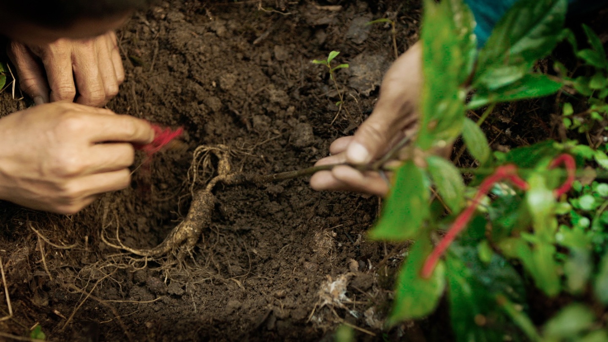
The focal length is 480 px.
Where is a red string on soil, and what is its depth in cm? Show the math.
Pixel: (483, 192)
Edges: (421, 271), (568, 154)
Span in the image = sqrt((568 - 421)^2 + (271 - 154)^2) = 188 px
True span: about 11.8 cm
Distance from the camera = focal length * true span / span in the image = 480 * 11.8 / 188 = 30.1 cm
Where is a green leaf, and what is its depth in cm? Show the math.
Pixel: (518, 90)
Edges: (469, 103), (559, 82)
Span in the image = sqrt((559 - 469)^2 + (103 - 82)^2) = 92 px
True span: about 6.9 cm
Distance from the camera = focal length * true span / span in the image = 480 * 6.9 / 92 = 36.0 cm
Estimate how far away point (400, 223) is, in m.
0.286
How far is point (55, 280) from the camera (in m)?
0.508
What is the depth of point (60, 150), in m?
0.429
